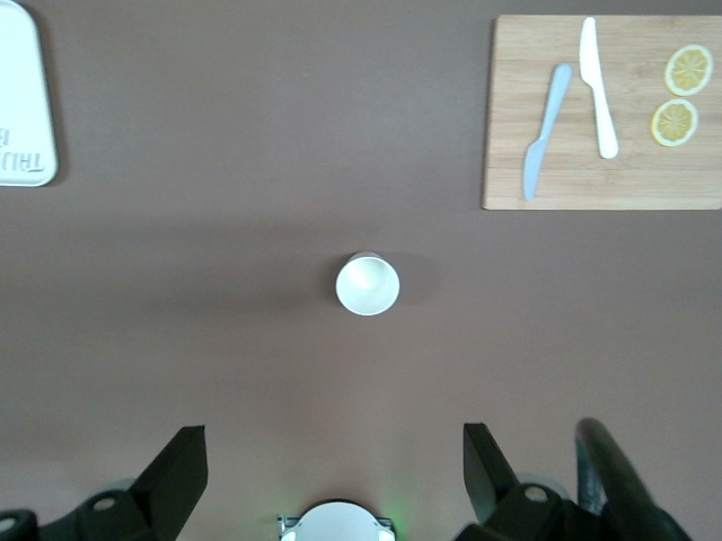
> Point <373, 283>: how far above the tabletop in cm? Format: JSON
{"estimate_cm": 2.7}
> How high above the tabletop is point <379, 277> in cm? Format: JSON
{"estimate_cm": 3.0}
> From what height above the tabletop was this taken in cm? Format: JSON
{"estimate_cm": 60.2}
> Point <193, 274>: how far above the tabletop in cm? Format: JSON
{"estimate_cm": 0.0}
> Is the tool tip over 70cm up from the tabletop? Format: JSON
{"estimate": false}
